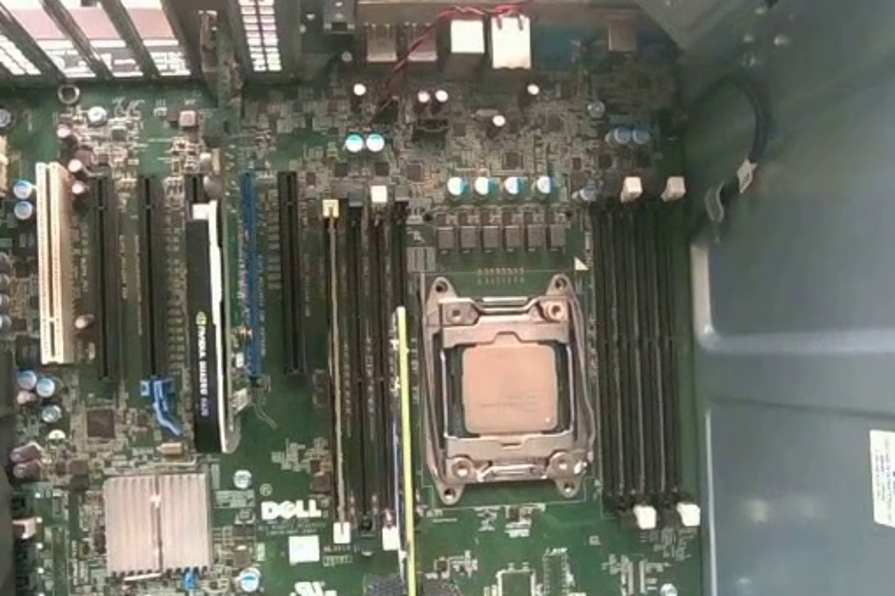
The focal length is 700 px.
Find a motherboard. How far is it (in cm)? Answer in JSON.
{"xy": [346, 342], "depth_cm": 31.3}
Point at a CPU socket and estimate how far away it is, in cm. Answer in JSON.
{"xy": [506, 404], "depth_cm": 31.3}
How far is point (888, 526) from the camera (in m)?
0.219
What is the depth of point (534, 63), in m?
0.322
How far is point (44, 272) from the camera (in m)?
0.291
